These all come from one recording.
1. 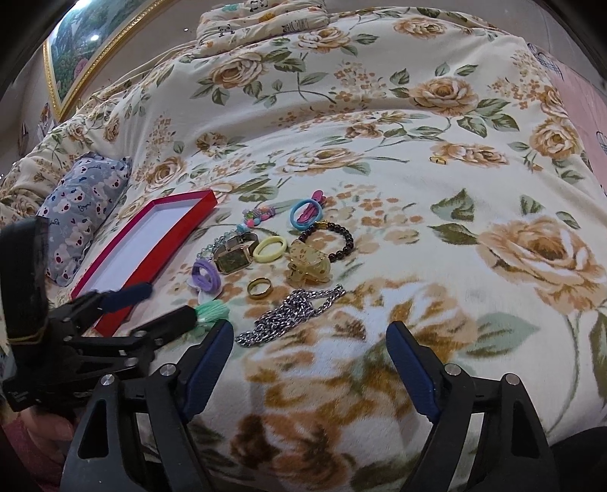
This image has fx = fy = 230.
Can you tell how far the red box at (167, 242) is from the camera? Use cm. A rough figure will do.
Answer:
29 cm
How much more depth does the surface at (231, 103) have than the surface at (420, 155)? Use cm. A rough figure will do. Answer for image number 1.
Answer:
21 cm
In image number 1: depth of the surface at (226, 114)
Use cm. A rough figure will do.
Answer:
55 cm
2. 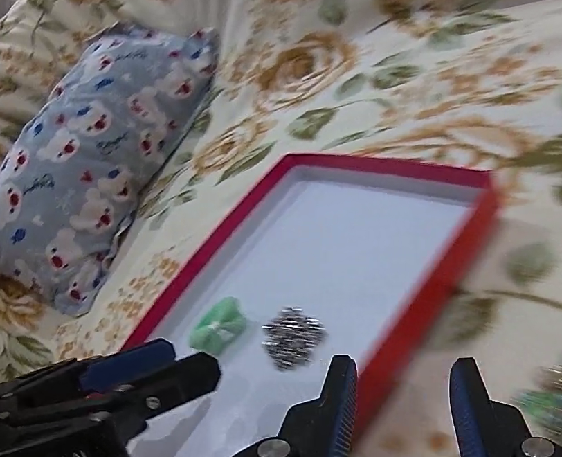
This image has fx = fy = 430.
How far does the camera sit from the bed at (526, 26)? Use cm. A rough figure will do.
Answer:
36 cm
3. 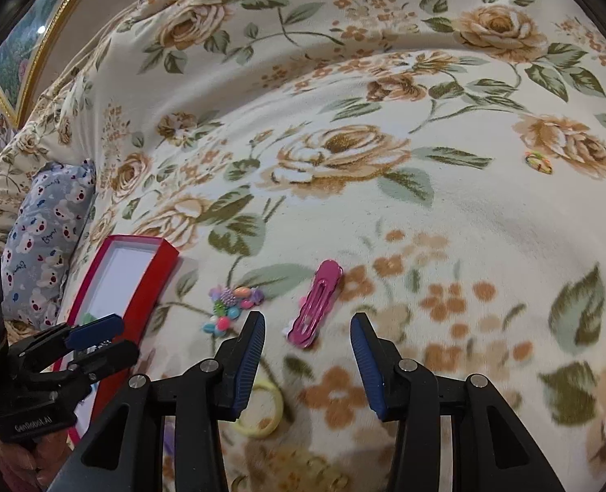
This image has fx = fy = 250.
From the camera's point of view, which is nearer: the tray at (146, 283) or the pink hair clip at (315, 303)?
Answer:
the pink hair clip
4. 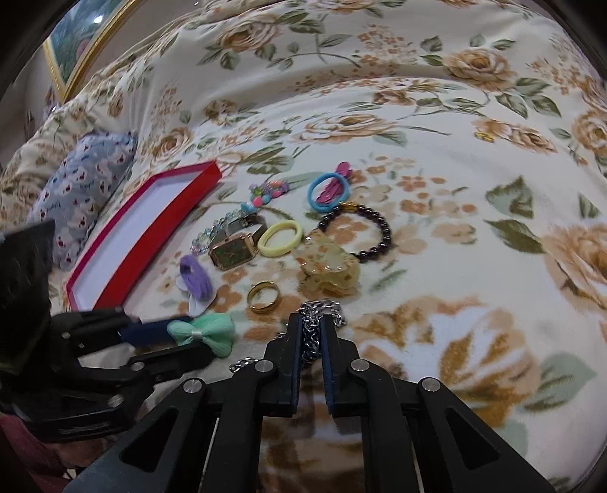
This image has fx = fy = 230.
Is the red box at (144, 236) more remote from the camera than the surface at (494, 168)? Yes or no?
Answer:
yes
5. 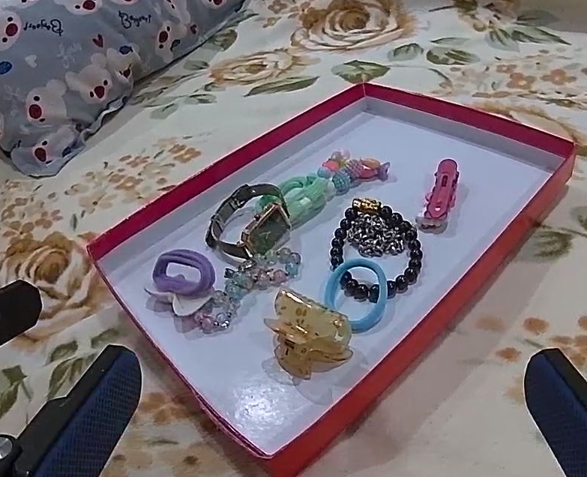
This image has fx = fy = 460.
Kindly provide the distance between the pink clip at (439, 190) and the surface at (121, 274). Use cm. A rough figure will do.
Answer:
23 cm
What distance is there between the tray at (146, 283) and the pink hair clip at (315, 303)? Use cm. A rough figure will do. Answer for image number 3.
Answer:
18 cm
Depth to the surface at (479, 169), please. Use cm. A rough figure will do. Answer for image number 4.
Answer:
18 cm
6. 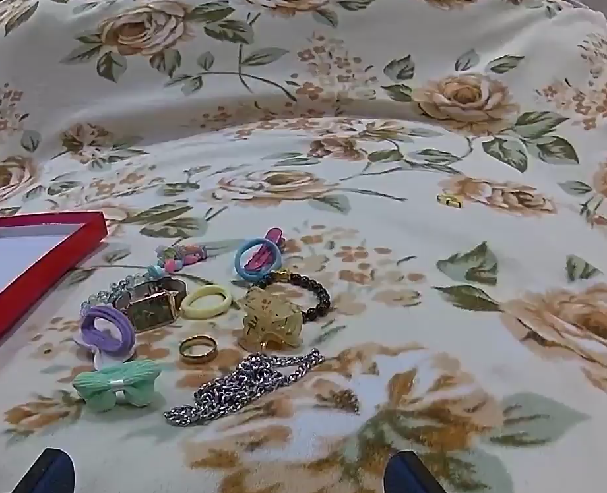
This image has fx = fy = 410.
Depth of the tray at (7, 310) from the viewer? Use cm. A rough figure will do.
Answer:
26 cm
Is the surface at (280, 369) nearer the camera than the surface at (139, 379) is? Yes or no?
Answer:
no
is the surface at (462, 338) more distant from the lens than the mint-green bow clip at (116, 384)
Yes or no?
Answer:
yes
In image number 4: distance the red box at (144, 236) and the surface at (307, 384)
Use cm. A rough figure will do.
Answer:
24 cm
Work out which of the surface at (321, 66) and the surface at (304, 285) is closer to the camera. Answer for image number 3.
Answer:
the surface at (304, 285)
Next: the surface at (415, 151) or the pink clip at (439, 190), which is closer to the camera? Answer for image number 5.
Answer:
the pink clip at (439, 190)
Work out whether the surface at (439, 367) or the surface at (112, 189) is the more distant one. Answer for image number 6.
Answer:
the surface at (112, 189)
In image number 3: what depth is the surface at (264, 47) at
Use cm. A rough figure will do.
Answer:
34 cm
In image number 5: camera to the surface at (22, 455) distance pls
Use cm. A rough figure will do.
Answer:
7 cm
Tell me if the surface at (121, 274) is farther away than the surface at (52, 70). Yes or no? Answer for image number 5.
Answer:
no
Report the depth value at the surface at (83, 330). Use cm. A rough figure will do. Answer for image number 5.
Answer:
33 cm
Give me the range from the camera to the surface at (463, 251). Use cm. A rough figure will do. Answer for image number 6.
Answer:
34 cm
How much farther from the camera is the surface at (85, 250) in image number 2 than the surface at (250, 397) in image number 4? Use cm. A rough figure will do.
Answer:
56 cm
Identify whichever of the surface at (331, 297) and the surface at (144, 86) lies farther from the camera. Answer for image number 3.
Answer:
the surface at (144, 86)
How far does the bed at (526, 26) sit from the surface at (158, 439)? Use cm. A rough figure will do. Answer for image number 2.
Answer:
51 cm
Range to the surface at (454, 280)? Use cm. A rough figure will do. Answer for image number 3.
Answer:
13 cm
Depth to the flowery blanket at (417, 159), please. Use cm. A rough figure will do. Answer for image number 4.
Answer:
21 cm
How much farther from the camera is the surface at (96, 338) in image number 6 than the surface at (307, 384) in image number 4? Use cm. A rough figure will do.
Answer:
13 cm
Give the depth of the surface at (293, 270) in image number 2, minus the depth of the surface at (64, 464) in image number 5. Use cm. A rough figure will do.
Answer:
24 cm
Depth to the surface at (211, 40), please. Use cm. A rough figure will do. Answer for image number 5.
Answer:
73 cm
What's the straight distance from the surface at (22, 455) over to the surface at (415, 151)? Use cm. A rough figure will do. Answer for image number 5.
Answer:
34 cm
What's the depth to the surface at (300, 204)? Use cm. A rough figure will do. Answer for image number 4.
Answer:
22 cm
